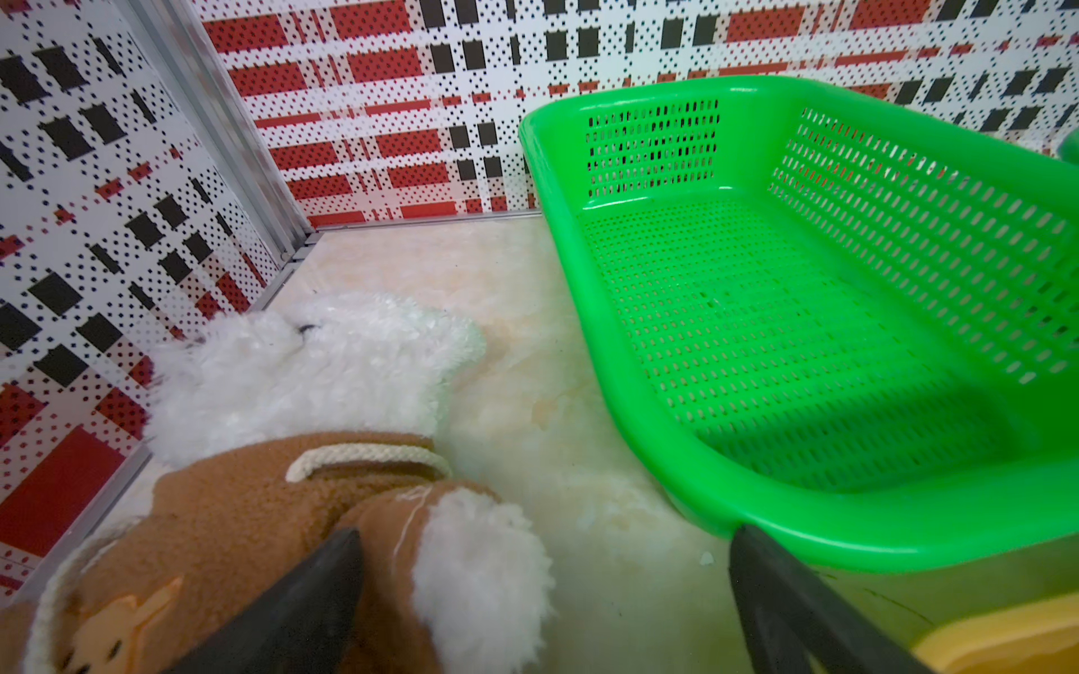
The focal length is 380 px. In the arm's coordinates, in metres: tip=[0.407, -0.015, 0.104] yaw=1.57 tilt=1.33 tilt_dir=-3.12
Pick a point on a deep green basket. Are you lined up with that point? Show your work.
Deep green basket: at (876, 526)
Going straight down, the gripper lands at: (548, 557)
Gap right in the picture ~ 0.079 m
Gap up in the picture ~ 0.001 m
Picture right, in the arm's axes = (cos(yaw), sin(yaw)) = (cos(1.57), sin(1.57)) = (0.001, 1.000)
Picture up, in the arm's axes = (-sin(yaw), cos(yaw)) = (-1.000, 0.001)
Move = gap right * picture right + gap up * picture up = 0.079 * (0.001, 1.000) + 0.001 * (-1.000, 0.001) = (-0.001, 0.079) m
Target = tip + move = (0.407, -0.015) + (-0.001, 0.079) = (0.406, 0.064) m
Distance to move = sqrt((-0.001)**2 + 0.079**2) = 0.079 m
Lined up (within 0.02 m)? 0.079 >= 0.02, so no
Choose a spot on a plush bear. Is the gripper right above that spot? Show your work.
Plush bear: at (303, 362)
Going straight down, the gripper lands at: (548, 557)
Gap right in the picture ~ -0.097 m
Gap up in the picture ~ 0.069 m
Picture right, in the arm's axes = (cos(yaw), sin(yaw)) = (cos(1.57), sin(1.57)) = (0.001, 1.000)
Picture up, in the arm's axes = (-sin(yaw), cos(yaw)) = (-1.000, 0.001)
Move = gap right * picture right + gap up * picture up = -0.097 * (0.001, 1.000) + 0.069 * (-1.000, 0.001) = (-0.069, -0.097) m
Target = tip + move = (0.407, -0.015) + (-0.069, -0.097) = (0.338, -0.112) m
Distance to move = sqrt((-0.069)**2 + (-0.097)**2) = 0.119 m
Lined up (within 0.02 m)? 0.119 >= 0.02, so no
